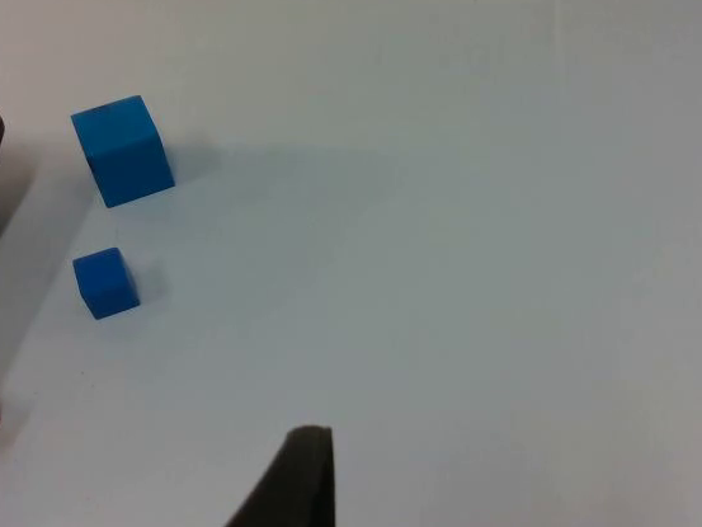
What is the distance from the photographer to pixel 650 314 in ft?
1.524

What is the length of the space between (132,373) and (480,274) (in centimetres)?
22.1

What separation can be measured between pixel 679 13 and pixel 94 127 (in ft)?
1.607

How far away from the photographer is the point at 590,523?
0.385m

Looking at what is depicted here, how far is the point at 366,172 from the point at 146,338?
0.195m

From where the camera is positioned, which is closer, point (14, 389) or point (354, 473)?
point (354, 473)

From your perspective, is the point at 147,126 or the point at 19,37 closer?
the point at 147,126

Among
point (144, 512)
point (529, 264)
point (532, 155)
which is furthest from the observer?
point (532, 155)

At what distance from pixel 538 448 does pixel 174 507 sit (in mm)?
194

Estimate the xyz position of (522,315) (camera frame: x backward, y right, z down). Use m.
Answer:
(-0.469, 0.104, 0.032)

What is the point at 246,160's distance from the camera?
22.59 inches

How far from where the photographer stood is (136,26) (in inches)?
27.32

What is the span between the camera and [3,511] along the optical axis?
410 mm

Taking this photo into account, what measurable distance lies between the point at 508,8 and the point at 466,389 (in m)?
0.392

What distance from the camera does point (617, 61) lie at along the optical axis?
626mm

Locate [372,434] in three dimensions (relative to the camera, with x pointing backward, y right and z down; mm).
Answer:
(-423, 12, 94)

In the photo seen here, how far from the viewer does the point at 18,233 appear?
0.539 metres

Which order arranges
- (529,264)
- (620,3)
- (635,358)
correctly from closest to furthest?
(635,358) < (529,264) < (620,3)

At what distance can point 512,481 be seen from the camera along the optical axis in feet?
1.316

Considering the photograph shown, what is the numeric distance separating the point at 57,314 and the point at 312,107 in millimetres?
248

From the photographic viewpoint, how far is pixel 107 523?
1.317 ft

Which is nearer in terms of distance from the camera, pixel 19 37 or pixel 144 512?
pixel 144 512

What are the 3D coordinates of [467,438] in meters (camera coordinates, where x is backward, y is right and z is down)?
(-0.419, 0.063, 0.095)
